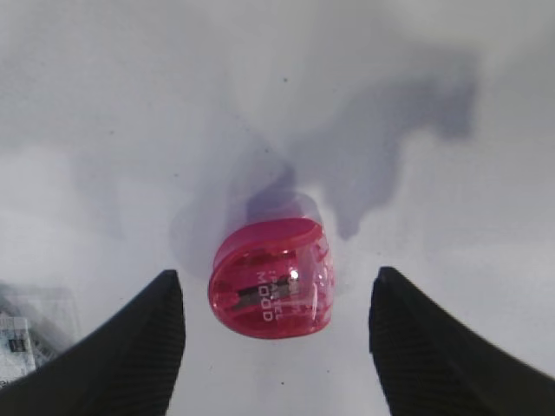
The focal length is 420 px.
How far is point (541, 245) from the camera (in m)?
0.15
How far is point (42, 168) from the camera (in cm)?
13.7
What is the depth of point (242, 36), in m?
0.13
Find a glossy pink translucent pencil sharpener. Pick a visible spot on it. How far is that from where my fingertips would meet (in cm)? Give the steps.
Where the fingertips would meet: pixel (275, 280), depth ≈ 12.1 cm
Glossy pink translucent pencil sharpener: pixel (270, 281), depth ≈ 13.4 cm
Ahead = object depth − fingertip depth = 13.4 − 12.1 = 1.3 cm
Right of the fingertips ≈ -0.1 cm
Down from the fingertips ≈ 0.3 cm
Distance = √(ahead² + right² + down²) = √(1.3² + (-0.1)² + 0.3²) = 1.3 cm
